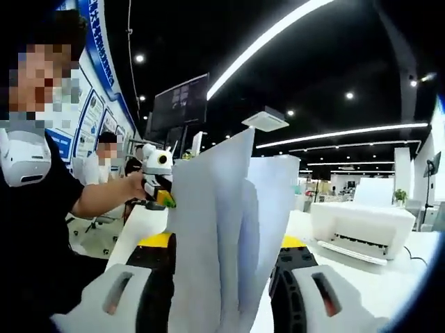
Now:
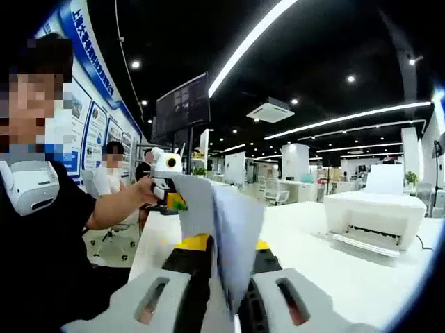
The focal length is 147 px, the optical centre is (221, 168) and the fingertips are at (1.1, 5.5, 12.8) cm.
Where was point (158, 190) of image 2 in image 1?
[148, 186]
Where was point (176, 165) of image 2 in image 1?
[167, 162]
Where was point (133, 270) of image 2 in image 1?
[110, 262]
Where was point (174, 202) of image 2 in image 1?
[163, 199]
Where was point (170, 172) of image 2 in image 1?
[161, 169]
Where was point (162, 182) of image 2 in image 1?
[152, 179]
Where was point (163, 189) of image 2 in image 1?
[153, 185]
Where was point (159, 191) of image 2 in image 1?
[149, 188]
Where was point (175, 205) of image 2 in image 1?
[164, 202]
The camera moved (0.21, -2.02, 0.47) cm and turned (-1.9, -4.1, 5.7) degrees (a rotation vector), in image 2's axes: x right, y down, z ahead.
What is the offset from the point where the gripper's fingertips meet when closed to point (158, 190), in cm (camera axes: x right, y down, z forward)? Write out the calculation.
Same point in image 1: (148, 186)
Lens distortion: small
With the camera's turn undone = (148, 186) rotated by (1.9, 4.1, -5.7) degrees = (163, 187)
Parallax in x = 163 - 158 = 5 px, too small to triangulate
Estimated depth ≈ 28.7 cm
Right of the camera ≈ -13.3 cm
Down from the camera ≈ 4.6 cm
From the fingertips = (right, down, depth) - fingertips = (-13.3, 4.6, 28.7) - (1.1, 5.5, 12.8) = (-14.4, -0.9, 15.9) cm
Would the fingertips close on that exact spot? no
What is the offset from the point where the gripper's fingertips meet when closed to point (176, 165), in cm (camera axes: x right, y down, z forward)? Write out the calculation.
Same point in image 1: (167, 162)
Lens distortion: small
With the camera's turn undone = (167, 162) rotated by (1.9, 4.1, -5.7) degrees = (178, 162)
Parallax in y = 162 - 165 = -3 px, too small to triangulate
Estimated depth ≈ 32.5 cm
Right of the camera ≈ -10.3 cm
Down from the camera ≈ -0.8 cm
From the fingertips = (right, down, depth) - fingertips = (-10.3, -0.8, 32.5) - (1.1, 5.5, 12.8) = (-11.4, -6.3, 19.7) cm
Would the fingertips close on that exact spot? no
